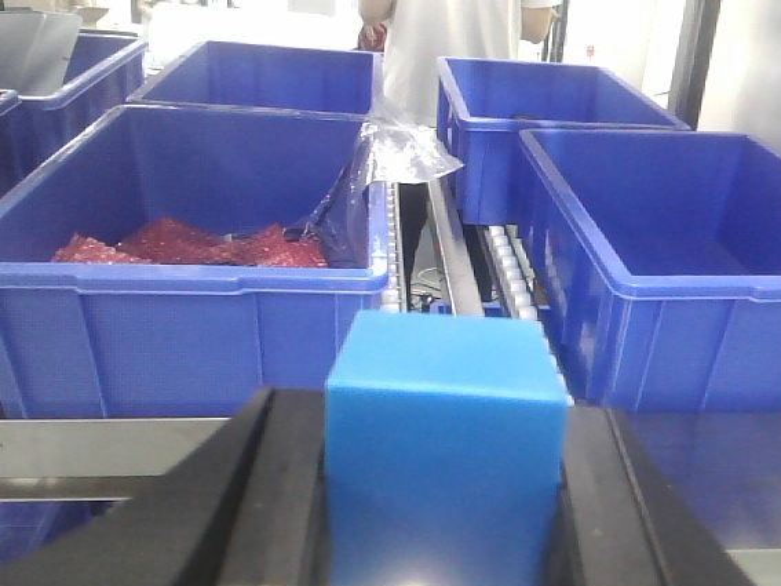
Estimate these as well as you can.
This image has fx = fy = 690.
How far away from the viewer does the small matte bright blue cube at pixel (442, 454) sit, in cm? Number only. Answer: 9.4
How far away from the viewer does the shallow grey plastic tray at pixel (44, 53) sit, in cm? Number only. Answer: 120.2
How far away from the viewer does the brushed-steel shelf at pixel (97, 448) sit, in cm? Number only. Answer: 61.8
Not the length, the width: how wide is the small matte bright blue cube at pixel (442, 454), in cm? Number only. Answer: 3.2
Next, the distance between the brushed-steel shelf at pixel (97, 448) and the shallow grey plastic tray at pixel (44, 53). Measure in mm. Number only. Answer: 886
